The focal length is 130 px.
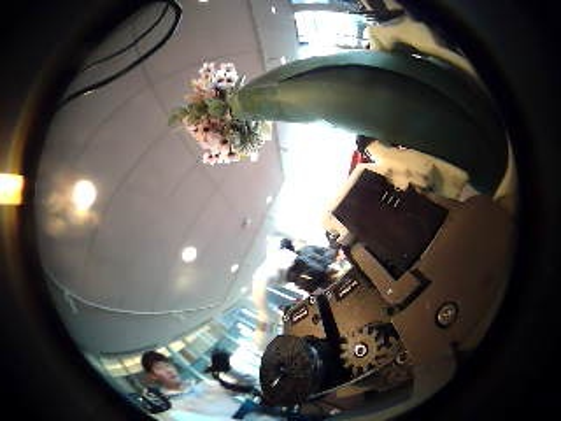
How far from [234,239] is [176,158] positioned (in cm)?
198.9

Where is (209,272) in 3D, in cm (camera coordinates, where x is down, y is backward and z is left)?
(126.2, -222.4, 127.8)

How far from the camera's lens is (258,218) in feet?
11.848

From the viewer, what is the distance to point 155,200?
1163 millimetres

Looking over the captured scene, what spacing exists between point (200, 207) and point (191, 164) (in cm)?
65.2

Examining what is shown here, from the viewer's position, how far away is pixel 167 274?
1396mm

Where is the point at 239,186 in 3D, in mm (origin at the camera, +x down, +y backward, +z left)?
(-406, -2575, 730)

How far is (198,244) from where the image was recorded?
1.906 metres

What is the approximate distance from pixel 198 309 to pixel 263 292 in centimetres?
292.1

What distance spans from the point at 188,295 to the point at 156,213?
1.600 m

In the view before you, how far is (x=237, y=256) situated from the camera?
9.996 feet

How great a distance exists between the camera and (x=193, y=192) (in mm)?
1647

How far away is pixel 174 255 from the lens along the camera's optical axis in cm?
149.4

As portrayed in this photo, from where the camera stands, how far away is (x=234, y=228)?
2711 mm

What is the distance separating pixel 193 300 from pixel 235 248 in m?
1.449

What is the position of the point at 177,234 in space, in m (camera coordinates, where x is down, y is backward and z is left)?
(0.364, -1.515, 1.323)

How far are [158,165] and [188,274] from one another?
168.8 cm

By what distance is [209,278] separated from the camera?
7.379ft
